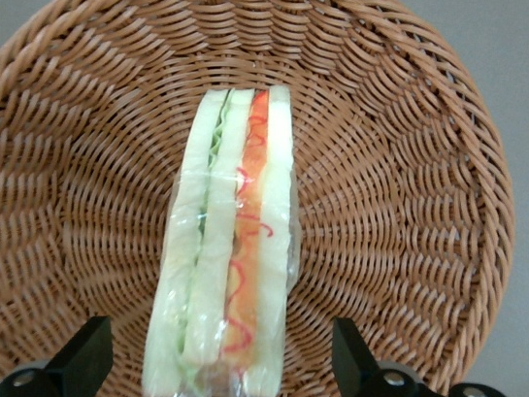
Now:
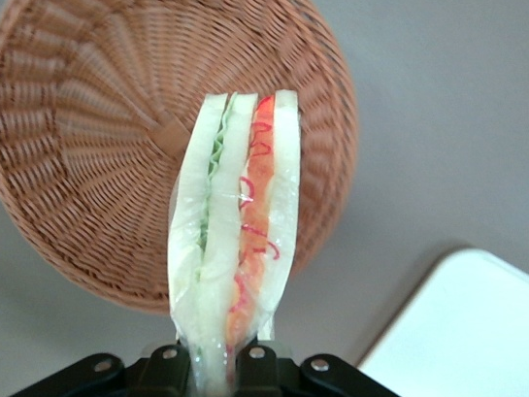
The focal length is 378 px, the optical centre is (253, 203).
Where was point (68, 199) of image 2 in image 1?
[60, 298]
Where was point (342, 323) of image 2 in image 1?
out of view
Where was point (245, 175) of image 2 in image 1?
moved
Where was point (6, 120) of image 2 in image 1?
out of view
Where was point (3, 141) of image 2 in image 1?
out of view
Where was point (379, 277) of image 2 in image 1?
out of view
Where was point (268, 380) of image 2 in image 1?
on the gripper
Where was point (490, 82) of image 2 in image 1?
out of view
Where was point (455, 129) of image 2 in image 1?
out of view
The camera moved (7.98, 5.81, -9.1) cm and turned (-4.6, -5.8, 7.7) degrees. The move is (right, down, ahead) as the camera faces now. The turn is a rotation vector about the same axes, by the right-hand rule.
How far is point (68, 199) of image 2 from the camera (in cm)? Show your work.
Same point in image 1: (60, 298)
Lens distortion: small
Without the rotation = (60, 298) rotated by (4.6, 5.8, -7.7) degrees = (120, 284)
Parallax in y = 284 - 199 = 85 px
Pixels from centre = 284 - 203 = 81 px
Depth = (focal length * move down - pixels from centre * move ahead) / parallax = (378 * 5.81 - 81 * (-9.1)) / 85 = (2196.18 - (-737.1)) / 85 = 2933.28 / 85 = 34.5 cm
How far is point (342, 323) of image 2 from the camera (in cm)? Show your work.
Same point in image 1: out of view, so can't triangulate
Depth ~ 38.1 cm
